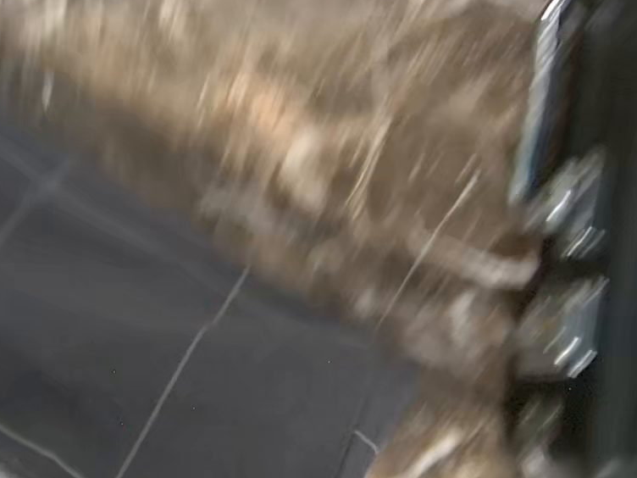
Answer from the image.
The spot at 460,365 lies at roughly 0.258 m from the camera.
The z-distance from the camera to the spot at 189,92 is 0.266 m.
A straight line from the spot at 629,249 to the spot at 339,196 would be 0.111 m long.
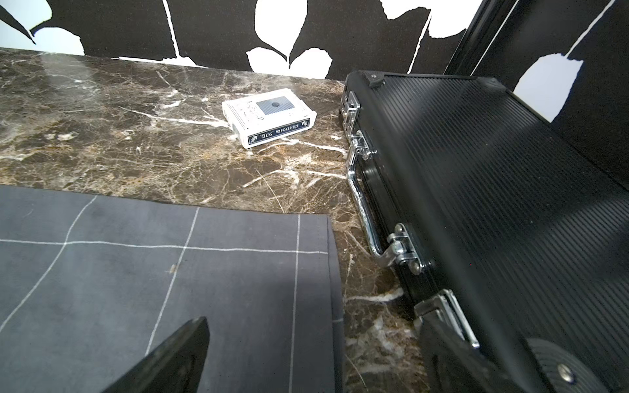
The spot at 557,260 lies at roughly 0.131 m from the camera.
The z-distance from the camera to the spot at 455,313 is 0.116 m.
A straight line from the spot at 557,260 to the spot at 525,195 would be 0.050 m long.
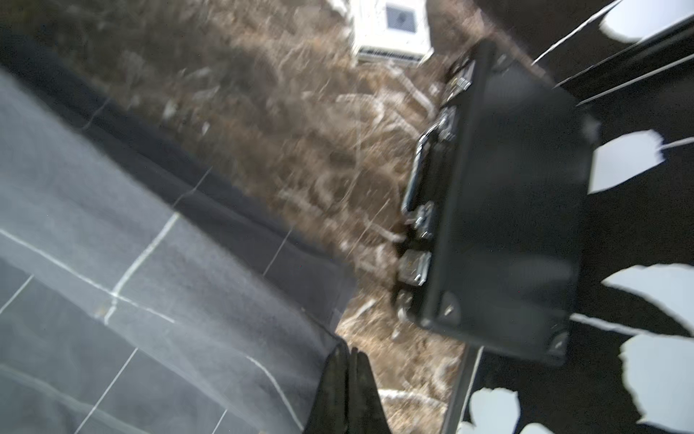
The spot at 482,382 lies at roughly 0.346 m from the camera.
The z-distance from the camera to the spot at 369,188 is 0.271 m.
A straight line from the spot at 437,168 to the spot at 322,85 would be 0.149 m long.
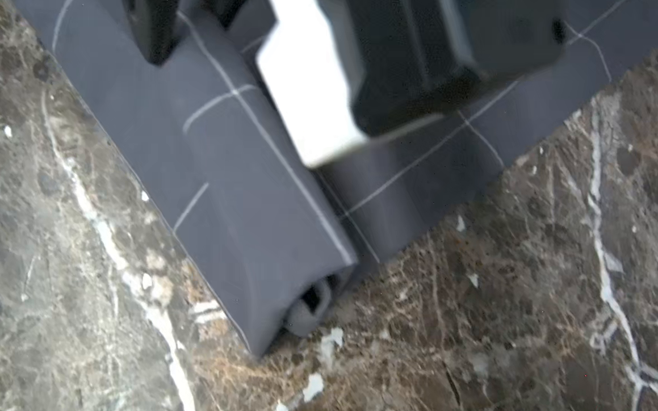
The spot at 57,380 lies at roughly 0.162 m from the camera.
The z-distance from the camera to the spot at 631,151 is 0.240 m.
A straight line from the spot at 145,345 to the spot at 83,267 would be 0.047 m long.
